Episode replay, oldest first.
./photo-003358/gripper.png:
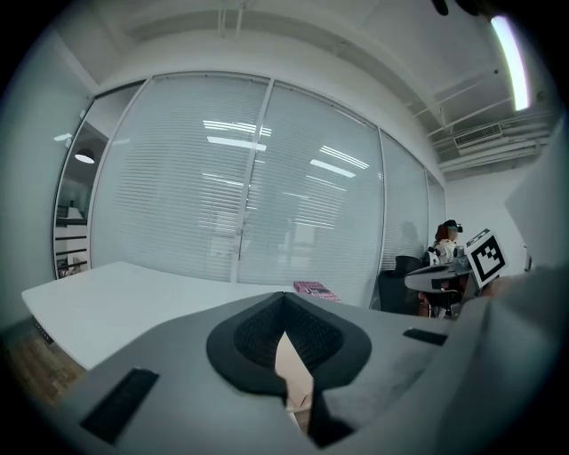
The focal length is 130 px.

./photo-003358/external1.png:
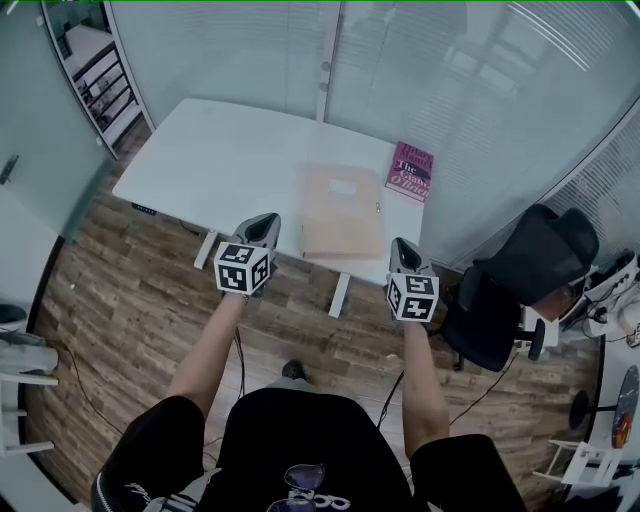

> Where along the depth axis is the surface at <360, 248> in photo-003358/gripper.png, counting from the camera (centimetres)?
92.4 centimeters
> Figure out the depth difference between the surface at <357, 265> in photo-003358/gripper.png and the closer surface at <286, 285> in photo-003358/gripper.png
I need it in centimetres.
16.9 centimeters
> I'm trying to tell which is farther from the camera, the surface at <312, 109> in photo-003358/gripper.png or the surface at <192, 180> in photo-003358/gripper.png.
the surface at <312, 109> in photo-003358/gripper.png
